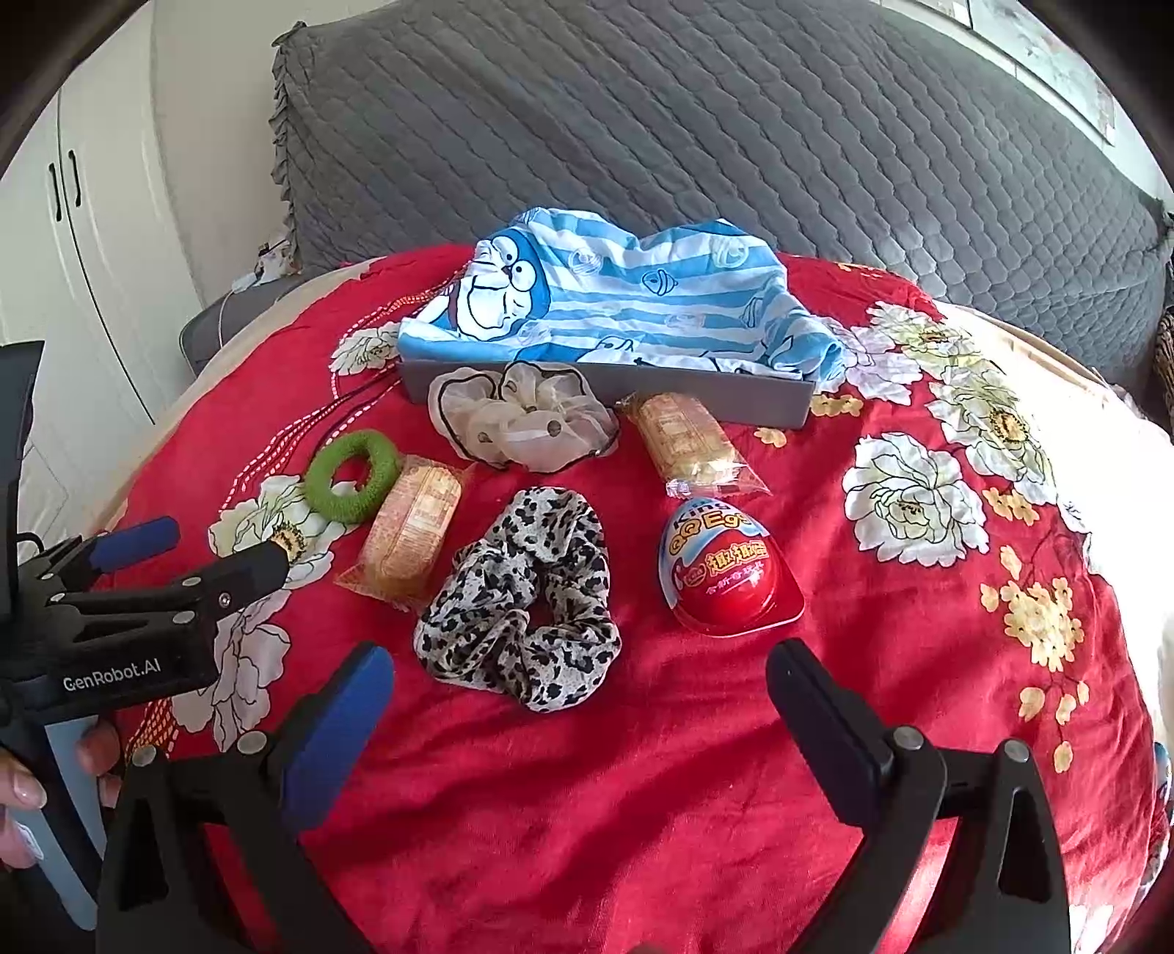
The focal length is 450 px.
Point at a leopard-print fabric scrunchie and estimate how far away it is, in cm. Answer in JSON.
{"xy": [475, 637], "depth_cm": 16.3}
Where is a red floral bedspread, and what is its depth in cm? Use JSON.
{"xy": [662, 813], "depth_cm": 13.5}
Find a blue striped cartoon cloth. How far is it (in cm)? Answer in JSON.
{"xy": [560, 286], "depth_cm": 43.7}
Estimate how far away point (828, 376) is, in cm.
24.9
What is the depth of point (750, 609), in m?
0.166
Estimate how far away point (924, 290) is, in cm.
53.5
